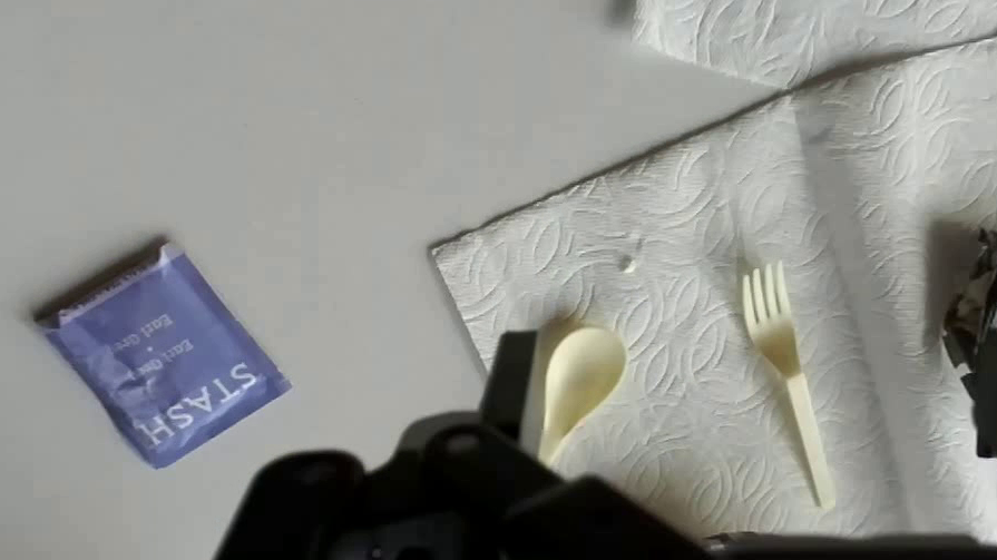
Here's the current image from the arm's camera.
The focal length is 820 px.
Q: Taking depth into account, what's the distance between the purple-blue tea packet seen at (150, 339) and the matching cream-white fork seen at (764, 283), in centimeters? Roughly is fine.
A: About 27 centimeters.
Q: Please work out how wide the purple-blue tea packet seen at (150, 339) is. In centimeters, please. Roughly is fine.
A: I'd say 6 centimeters.
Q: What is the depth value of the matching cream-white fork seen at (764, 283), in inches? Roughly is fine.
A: The camera is 16 inches from the matching cream-white fork seen at (764, 283).
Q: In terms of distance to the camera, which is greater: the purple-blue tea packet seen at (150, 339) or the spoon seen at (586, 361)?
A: Farther: the spoon
